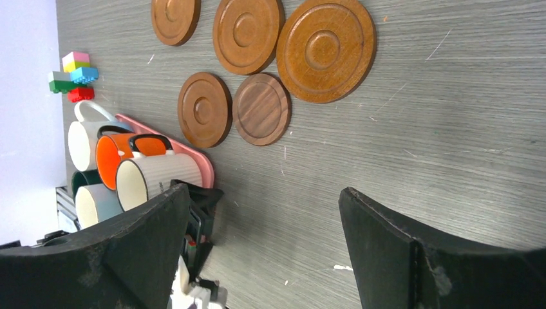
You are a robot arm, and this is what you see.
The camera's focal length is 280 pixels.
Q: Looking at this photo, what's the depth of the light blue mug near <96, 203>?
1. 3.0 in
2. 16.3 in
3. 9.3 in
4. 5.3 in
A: 2. 16.3 in
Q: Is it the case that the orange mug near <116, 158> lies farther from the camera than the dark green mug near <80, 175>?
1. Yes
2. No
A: 2. No
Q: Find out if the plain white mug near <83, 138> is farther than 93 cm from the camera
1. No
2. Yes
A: 1. No
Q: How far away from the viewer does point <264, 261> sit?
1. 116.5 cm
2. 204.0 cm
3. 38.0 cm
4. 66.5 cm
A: 3. 38.0 cm
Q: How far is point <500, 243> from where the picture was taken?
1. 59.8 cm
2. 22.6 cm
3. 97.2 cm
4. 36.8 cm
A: 2. 22.6 cm
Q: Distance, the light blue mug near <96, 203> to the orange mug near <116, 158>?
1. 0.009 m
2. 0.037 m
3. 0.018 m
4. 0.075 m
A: 4. 0.075 m
